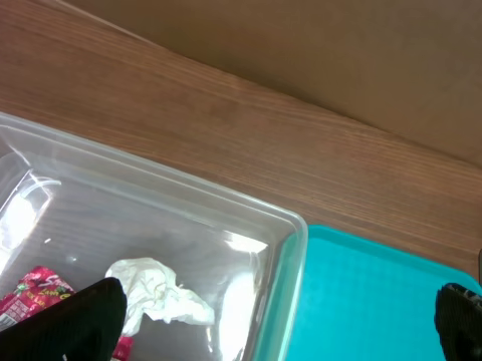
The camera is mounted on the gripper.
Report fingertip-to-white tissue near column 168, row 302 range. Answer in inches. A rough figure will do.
10
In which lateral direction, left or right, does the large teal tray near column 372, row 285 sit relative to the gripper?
right
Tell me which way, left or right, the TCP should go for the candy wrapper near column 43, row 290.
left
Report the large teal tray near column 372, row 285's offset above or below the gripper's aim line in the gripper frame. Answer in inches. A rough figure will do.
down by 9
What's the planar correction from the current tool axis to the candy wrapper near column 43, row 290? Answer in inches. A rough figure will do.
left by 9, down by 6
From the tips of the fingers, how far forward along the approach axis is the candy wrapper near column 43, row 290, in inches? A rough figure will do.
6
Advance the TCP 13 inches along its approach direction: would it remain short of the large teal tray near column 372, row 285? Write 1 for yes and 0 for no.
0
